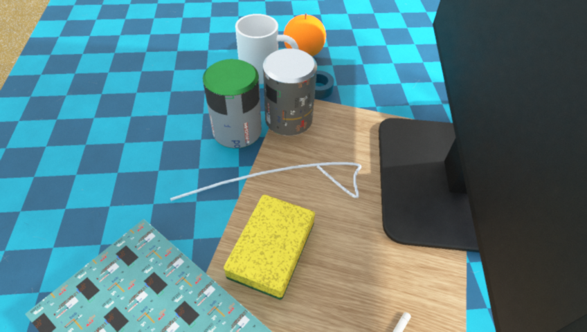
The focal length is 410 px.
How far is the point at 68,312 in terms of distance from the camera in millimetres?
416

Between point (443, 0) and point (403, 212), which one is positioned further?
point (443, 0)

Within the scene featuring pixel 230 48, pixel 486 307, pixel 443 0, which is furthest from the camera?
pixel 230 48

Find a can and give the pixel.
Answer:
(233,102)

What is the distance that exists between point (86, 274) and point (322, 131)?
1.211 feet

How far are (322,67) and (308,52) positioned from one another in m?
0.040

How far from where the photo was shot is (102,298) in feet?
1.396

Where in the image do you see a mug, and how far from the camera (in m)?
[259, 45], 0.632 m

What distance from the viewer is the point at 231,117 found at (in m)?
0.544

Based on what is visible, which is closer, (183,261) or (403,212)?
(183,261)

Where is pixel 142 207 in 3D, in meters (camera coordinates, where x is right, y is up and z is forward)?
(-0.198, -0.055, 0.530)

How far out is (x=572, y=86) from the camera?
0.941 feet

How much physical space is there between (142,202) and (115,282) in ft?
0.414

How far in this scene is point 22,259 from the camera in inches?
18.93

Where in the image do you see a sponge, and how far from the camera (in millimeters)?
(270, 246), 469 millimeters

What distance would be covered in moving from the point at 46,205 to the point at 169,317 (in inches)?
9.79

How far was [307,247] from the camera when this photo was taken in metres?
0.500

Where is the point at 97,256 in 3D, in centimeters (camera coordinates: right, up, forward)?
(-21.9, -10.2, 45.5)

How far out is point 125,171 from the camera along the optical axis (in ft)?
1.862

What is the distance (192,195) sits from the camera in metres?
0.545
